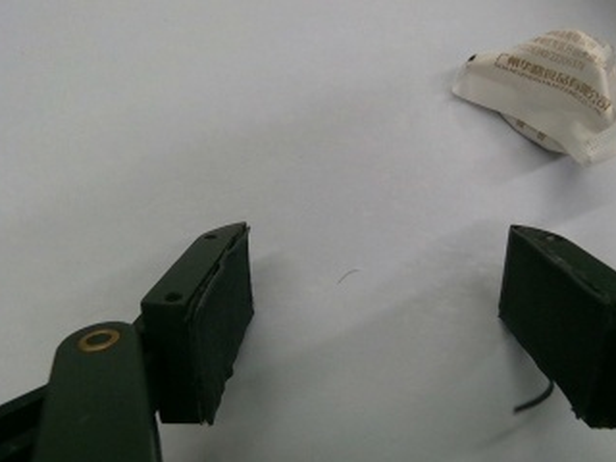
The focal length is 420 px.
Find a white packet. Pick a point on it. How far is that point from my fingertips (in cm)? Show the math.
Where the fingertips would meet: at (378, 255), depth ~ 11.2 cm
White packet: at (551, 91), depth ~ 11.1 cm
Ahead = object depth - fingertip depth = 11.1 - 11.2 = -0.1 cm
Right of the fingertips ~ 4.7 cm
Down from the fingertips ~ -4.4 cm
Straight-line distance = sqrt(ahead**2 + right**2 + down**2) = sqrt((-0.1)**2 + 4.7**2 + (-4.4)**2) = 6.4 cm
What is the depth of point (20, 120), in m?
0.129
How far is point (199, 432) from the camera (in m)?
0.094
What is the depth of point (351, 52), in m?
0.139
